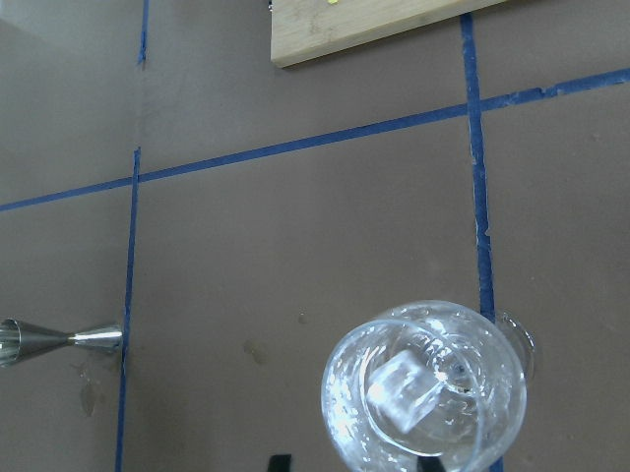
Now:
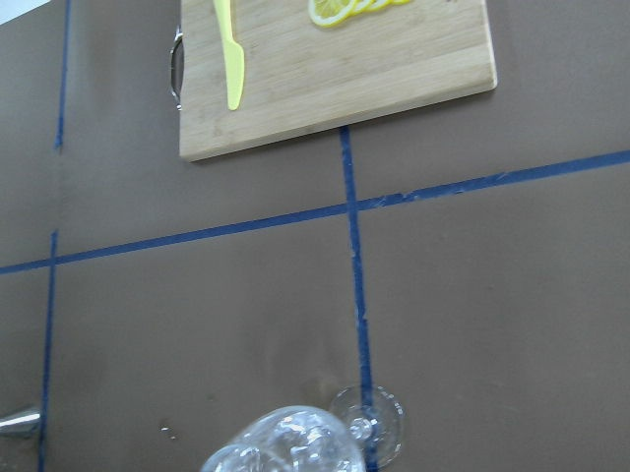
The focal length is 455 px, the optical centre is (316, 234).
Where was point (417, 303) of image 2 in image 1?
[556, 216]
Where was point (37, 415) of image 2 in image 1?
[120, 333]
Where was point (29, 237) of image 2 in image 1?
[111, 156]
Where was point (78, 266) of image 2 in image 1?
[161, 184]
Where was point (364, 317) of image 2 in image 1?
[487, 233]
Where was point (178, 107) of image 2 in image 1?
[270, 7]
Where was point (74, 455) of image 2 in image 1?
[156, 374]
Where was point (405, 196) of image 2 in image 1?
[544, 90]
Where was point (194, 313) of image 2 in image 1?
[284, 230]
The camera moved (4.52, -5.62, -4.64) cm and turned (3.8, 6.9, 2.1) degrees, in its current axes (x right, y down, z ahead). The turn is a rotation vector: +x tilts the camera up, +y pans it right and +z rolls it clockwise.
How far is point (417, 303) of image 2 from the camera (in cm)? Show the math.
Same point in image 1: (556, 216)
Lens distortion: small
With the camera's turn undone = (556, 216) rotated by (-3.8, -6.9, -2.1) degrees = (489, 239)
Disparity in x = 489 - 417 = 72 px
Pixels from centre = 489 - 316 = 173 px
Depth = (focal length * move right - pixels from centre * move ahead) / disparity = (455 * 4.52 - 173 * (-4.64)) / 72 = (2056.6 - (-802.72)) / 72 = 2859.32 / 72 = 39.7 cm
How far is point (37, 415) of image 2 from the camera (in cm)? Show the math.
Same point in image 1: (120, 333)
Lens distortion: small
With the camera's turn undone = (120, 333) rotated by (-3.8, -6.9, -2.1) degrees = (52, 381)
Disparity in y = 381 - 415 = -34 px
Pixels from centre = 381 - 234 = 147 px
Depth = (focal length * move down - pixels from centre * move ahead) / disparity = (455 * (-5.62) - 147 * (-4.64)) / (-34) = (-2557.1 - (-682.08)) / (-34) = -1875.02 / (-34) = 55.1 cm
